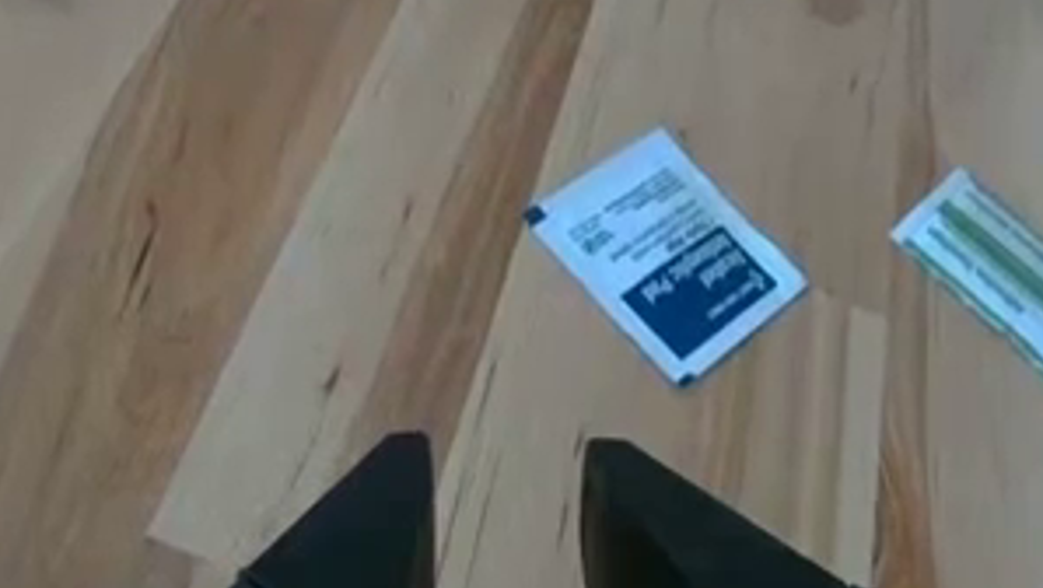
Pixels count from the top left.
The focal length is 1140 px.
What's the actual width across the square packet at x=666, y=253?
0.050 meters or so.
